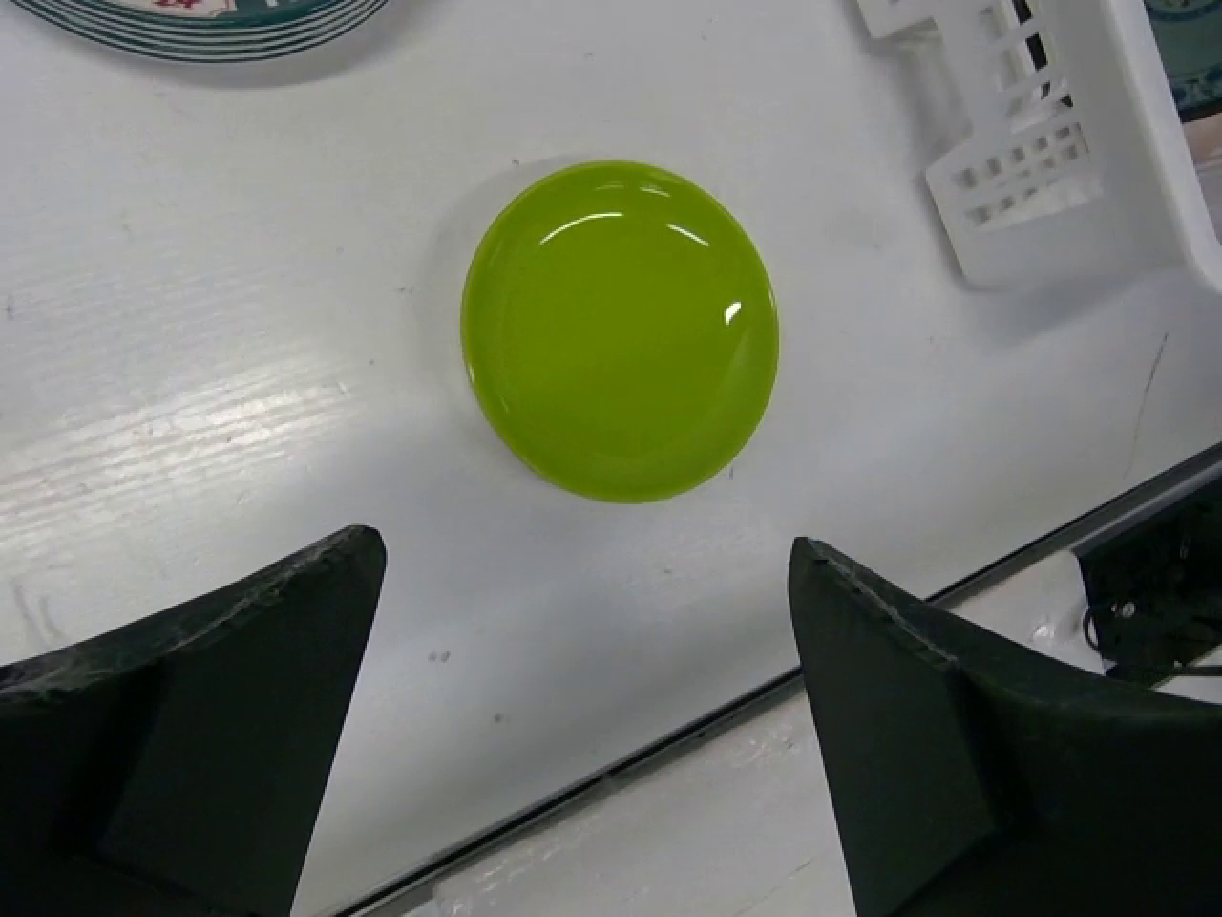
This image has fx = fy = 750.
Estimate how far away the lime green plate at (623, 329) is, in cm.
33.1
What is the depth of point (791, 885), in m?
0.390
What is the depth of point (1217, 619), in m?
0.482
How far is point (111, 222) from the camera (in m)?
0.281
